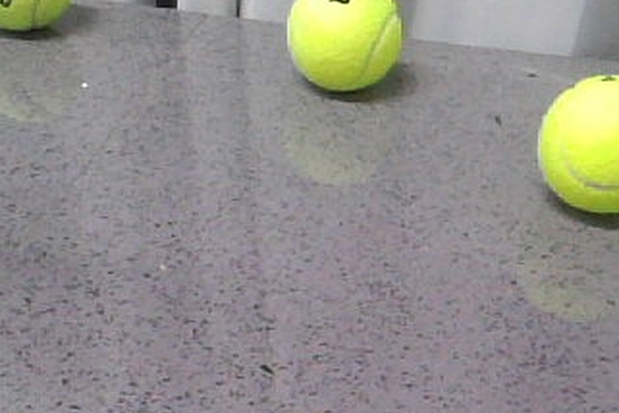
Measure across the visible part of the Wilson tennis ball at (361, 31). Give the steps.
Real size ≈ 6.6 cm
Opposite edges: (288, 31), (402, 31)
Size in pixels = 402 - 288 = 114 px
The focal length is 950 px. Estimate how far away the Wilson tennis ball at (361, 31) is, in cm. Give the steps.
Depth = focal length · real size / size in pixels = 950 · 6.6 / 114 = 55.0 cm
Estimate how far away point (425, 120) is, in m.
0.55
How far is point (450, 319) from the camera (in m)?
0.40
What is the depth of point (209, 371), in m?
0.36
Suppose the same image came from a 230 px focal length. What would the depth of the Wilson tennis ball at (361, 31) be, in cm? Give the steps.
Depth = focal length · real size / size in pixels = 230 · 6.6 / 114 = 13.3 cm
